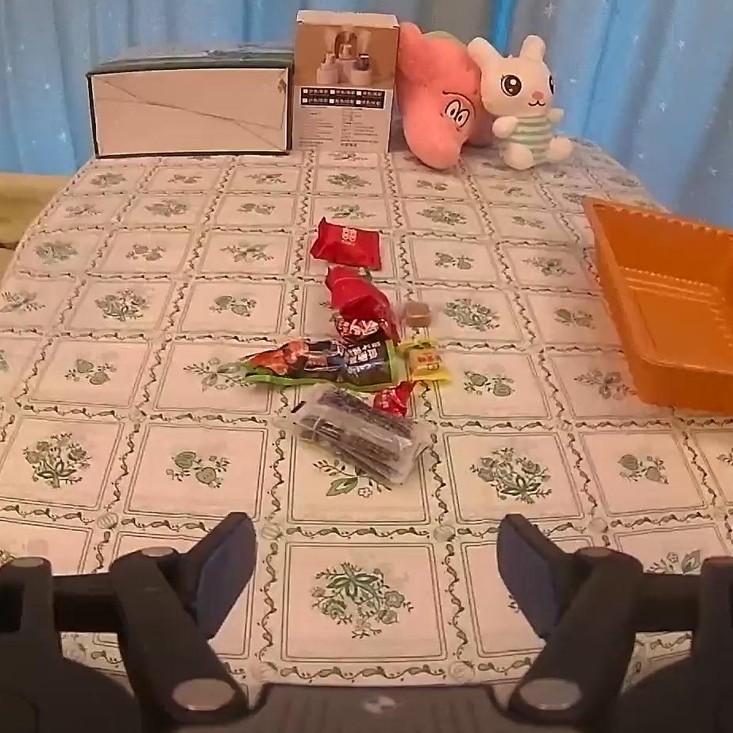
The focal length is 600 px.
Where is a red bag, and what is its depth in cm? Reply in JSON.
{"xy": [346, 245], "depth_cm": 53.4}
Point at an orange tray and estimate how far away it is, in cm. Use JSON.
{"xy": [712, 332], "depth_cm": 52.8}
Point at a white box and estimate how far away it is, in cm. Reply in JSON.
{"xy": [346, 52], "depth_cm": 67.2}
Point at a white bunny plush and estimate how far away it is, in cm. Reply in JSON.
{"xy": [514, 84], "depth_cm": 69.5}
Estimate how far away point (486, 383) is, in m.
0.45
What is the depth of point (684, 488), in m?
0.38
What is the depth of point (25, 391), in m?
0.39
